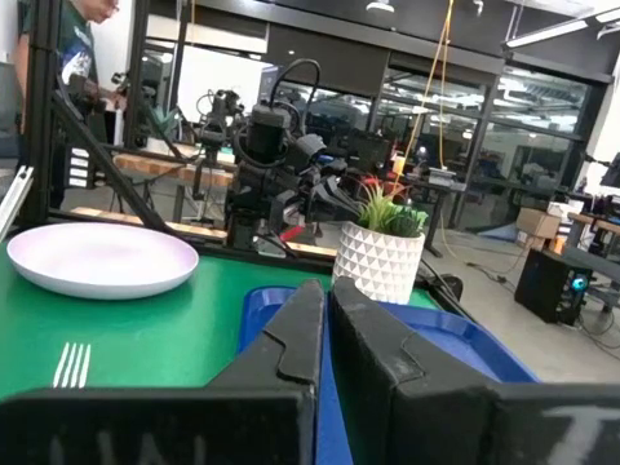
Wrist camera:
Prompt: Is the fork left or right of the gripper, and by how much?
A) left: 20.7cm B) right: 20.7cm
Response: A

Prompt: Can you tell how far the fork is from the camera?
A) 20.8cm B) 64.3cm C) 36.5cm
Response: C

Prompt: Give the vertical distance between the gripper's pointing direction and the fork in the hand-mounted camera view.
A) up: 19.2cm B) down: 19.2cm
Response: B

